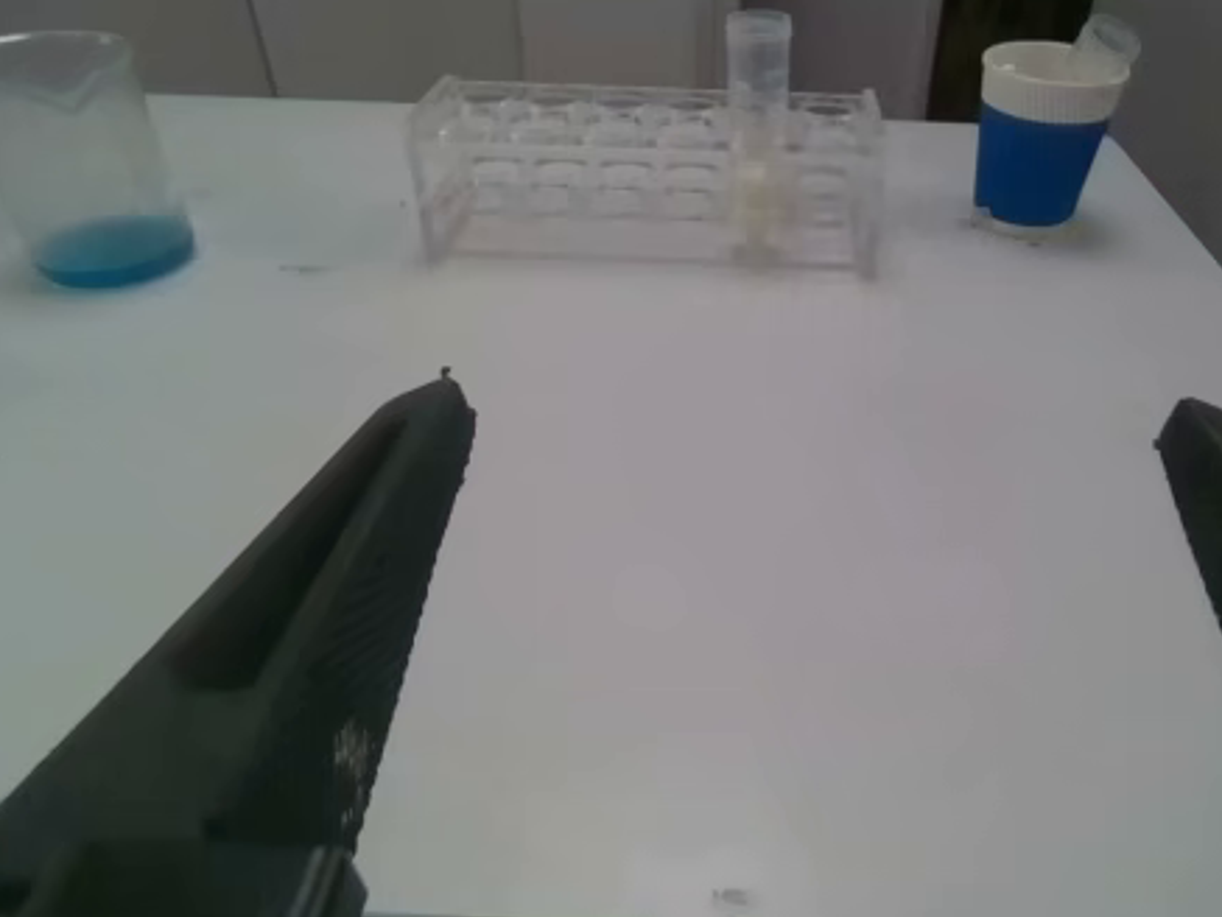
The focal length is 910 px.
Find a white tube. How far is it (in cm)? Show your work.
Pixel: (759, 149)
Edge pixels: (758, 12), (762, 258)
Span in pixels = √((762 - 758)² + (258 - 12)²) = 246 px
Physical span ≈ 11.9 cm
Depth = focal length · physical span / span in pixels = 910 · 11.9 / 246 = 44.0 cm
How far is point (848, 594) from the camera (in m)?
0.31
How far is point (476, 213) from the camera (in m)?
0.50
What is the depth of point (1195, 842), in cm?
25.0
